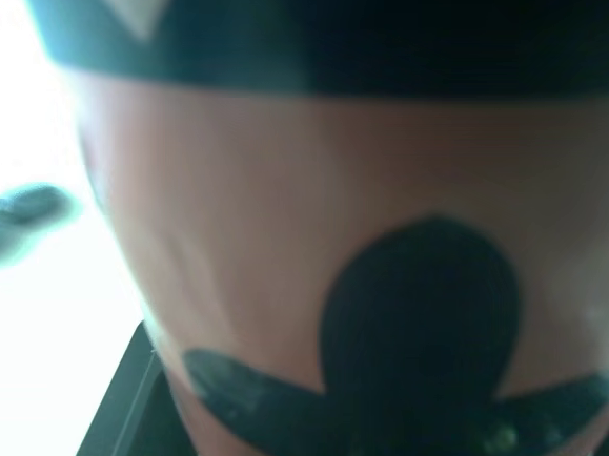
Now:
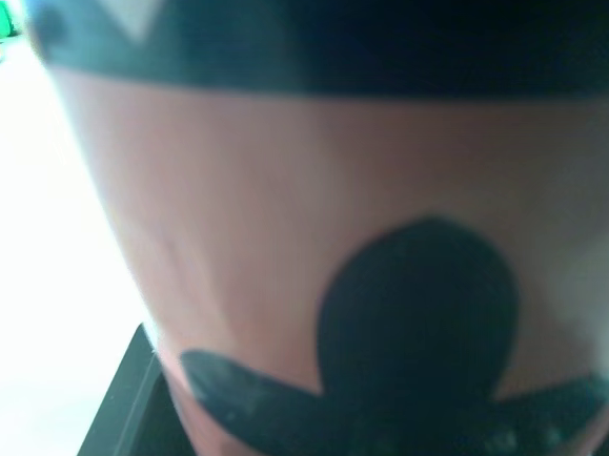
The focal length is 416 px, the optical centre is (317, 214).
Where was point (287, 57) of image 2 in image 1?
moved
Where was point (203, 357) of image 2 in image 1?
moved
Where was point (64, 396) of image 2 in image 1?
out of view
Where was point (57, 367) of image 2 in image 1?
out of view
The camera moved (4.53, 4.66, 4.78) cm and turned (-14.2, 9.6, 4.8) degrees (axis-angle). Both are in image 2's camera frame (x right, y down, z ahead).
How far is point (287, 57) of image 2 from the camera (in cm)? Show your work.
In image 1: it moved, so can't triangulate
Estimated depth: about 4.3 cm
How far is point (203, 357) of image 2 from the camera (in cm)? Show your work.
In image 1: it moved, so can't triangulate
Estimated depth: about 6.5 cm
